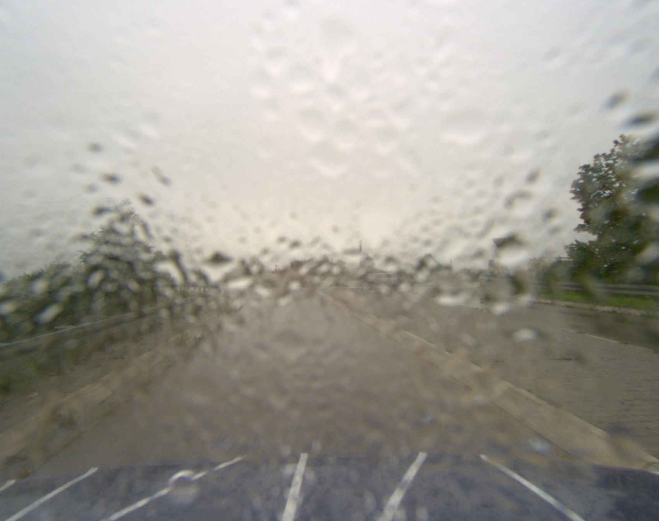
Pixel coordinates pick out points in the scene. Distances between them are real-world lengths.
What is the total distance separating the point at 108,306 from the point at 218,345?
47.1 feet

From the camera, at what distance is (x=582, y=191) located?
30022mm

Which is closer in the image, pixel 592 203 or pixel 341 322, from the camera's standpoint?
pixel 341 322

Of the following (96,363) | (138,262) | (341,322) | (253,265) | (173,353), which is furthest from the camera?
(253,265)

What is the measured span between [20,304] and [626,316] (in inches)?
1087

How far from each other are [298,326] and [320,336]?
191cm

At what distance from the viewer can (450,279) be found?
5811cm

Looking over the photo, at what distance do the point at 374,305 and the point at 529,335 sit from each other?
7286 millimetres

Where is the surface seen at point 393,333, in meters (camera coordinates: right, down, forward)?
(1.41, 1.68, 8.01)

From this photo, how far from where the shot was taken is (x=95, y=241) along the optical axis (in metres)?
20.2

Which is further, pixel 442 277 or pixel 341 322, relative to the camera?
pixel 442 277

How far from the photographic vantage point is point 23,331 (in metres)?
17.4

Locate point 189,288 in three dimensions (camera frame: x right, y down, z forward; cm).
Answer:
(-1073, 215, 2585)

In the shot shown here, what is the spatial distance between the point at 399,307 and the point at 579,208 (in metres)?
25.9

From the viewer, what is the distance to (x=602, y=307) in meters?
13.7

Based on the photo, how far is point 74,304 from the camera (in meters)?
17.6

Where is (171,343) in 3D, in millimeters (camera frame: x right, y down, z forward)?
(-3542, 1837, 7478)

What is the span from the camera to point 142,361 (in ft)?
20.7

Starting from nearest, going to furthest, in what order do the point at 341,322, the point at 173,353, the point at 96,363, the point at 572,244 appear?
the point at 96,363 → the point at 173,353 → the point at 341,322 → the point at 572,244

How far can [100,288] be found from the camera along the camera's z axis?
19763 millimetres

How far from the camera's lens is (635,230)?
20.5 m

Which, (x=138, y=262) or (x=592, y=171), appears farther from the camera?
(x=592, y=171)

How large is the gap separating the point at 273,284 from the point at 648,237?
1080 inches
